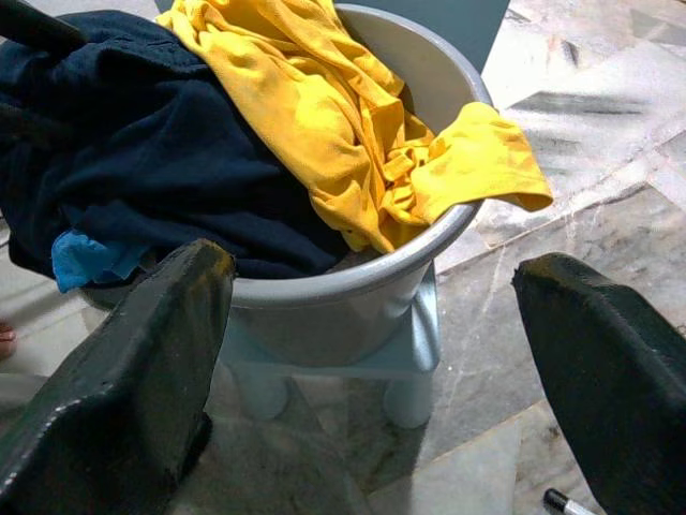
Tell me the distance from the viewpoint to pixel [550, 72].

121.0 centimetres

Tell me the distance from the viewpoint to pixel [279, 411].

77.2 centimetres

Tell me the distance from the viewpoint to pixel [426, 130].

43.4 centimetres

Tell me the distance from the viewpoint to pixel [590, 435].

7.4 centimetres

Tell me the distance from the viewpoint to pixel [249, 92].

29.7 centimetres

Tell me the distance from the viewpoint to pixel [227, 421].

77.9 centimetres

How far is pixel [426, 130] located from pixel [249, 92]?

20.2 centimetres

